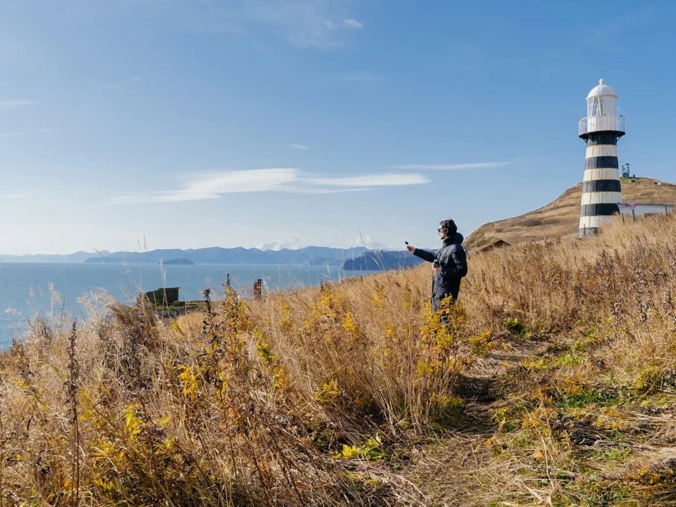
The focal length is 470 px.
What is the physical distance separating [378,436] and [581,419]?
4.76 ft

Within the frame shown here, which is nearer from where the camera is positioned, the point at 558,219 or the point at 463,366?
the point at 463,366

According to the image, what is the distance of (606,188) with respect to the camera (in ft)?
85.6

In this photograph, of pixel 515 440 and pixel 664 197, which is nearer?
pixel 515 440

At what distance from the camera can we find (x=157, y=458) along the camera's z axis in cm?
253

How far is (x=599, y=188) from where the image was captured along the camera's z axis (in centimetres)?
2622

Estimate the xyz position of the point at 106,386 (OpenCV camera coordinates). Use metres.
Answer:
(-1.73, 1.00, 3.50)

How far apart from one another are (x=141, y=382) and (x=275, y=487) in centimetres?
163

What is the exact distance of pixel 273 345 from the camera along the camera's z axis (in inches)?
185

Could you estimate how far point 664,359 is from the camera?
380cm

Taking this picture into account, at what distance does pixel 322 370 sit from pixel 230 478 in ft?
5.13

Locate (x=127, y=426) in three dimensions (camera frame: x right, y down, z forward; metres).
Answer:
(-1.16, 0.95, 2.56)

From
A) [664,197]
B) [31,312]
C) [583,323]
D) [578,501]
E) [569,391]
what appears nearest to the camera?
[578,501]

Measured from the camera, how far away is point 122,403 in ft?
10.3

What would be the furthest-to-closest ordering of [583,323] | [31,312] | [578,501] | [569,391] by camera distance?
1. [31,312]
2. [583,323]
3. [569,391]
4. [578,501]

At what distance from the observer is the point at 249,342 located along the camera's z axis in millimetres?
4470

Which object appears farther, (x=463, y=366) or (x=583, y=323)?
(x=583, y=323)

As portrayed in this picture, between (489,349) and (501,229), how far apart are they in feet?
151

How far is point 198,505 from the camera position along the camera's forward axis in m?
2.48

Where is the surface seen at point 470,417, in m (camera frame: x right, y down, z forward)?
(1.12, 1.39, 3.91)

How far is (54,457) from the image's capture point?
2.46 m

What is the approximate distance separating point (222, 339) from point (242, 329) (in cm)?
189

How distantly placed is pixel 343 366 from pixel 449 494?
4.75 ft
